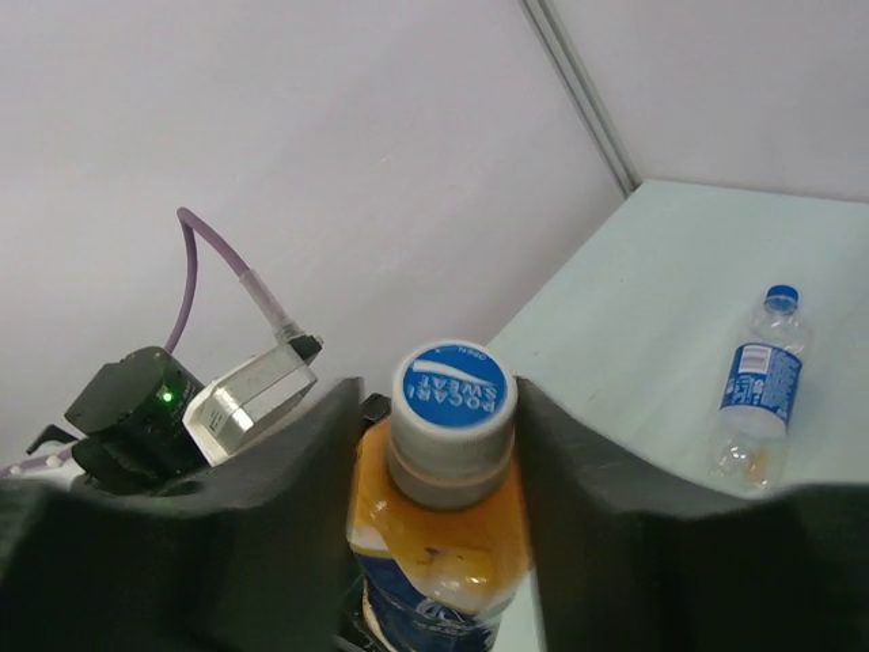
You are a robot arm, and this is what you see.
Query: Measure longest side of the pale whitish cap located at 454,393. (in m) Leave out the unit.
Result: 0.041
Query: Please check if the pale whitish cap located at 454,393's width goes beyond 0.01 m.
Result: Yes.
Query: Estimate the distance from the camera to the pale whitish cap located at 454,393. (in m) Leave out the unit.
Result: 0.121
